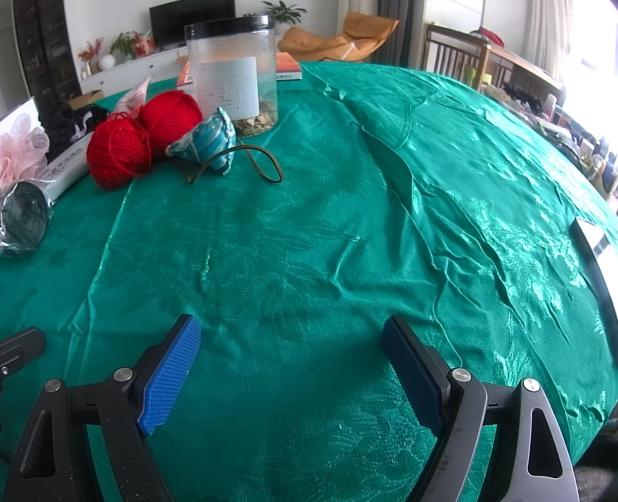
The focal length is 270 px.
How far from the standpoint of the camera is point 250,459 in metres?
0.09

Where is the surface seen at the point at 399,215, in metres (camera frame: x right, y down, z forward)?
(0.064, -0.024, 0.183)

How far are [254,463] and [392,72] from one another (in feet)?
2.27

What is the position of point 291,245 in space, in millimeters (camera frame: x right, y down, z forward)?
(-10, -3, 161)

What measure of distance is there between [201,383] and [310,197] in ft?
0.45

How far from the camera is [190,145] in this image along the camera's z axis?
0.18m

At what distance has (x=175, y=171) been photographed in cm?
20.4

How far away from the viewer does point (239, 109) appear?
222 mm

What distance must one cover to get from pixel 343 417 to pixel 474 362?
7.5 centimetres

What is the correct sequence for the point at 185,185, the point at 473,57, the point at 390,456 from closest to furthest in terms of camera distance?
the point at 390,456, the point at 185,185, the point at 473,57

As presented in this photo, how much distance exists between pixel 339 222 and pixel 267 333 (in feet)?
0.28

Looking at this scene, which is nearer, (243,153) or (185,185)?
(185,185)

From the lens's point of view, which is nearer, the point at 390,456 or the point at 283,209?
the point at 390,456

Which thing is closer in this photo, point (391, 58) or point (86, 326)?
point (86, 326)

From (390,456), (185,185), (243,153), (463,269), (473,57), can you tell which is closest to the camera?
(390,456)

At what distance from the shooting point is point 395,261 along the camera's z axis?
15.7 centimetres

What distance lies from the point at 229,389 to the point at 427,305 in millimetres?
108

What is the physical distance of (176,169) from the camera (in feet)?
0.68

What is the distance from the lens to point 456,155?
0.25m

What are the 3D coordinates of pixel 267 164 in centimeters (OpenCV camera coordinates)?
(-3.4, -7.2, 21.5)

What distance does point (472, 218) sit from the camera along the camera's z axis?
18.8 cm

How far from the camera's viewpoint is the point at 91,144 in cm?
16.0

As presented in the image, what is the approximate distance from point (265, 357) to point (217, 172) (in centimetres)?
15.1
